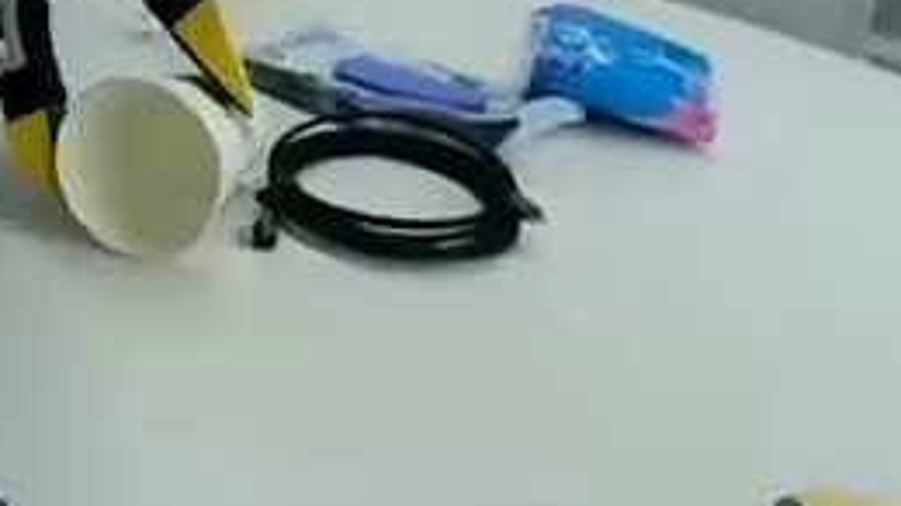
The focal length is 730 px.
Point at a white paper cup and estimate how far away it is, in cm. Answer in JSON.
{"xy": [150, 154], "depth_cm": 27.9}
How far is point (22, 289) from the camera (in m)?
0.249
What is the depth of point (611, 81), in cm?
46.6
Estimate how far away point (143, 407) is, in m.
0.204
